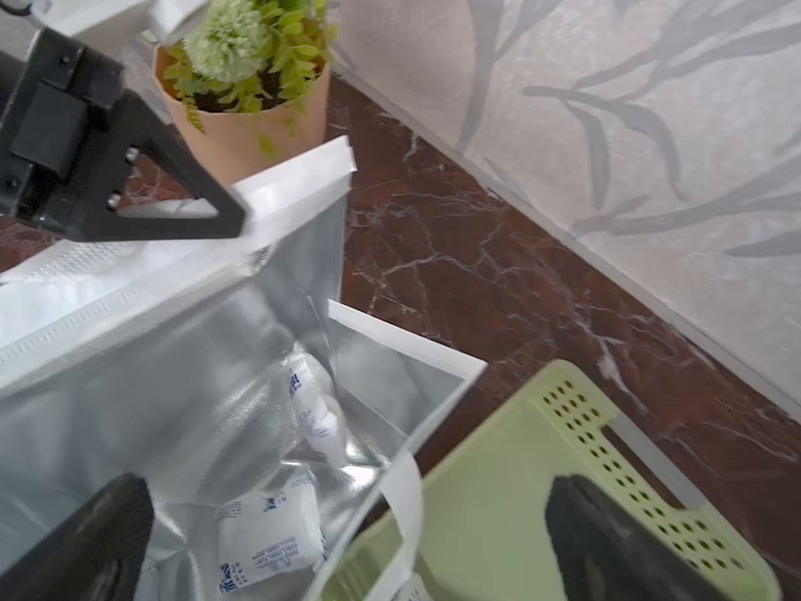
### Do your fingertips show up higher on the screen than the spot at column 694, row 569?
Yes

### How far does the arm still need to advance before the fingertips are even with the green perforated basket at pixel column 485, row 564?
0.164 meters

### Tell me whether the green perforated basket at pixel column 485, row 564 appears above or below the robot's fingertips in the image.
Below

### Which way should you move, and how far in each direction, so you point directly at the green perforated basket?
Right 0.123 meters, then down 0.324 meters

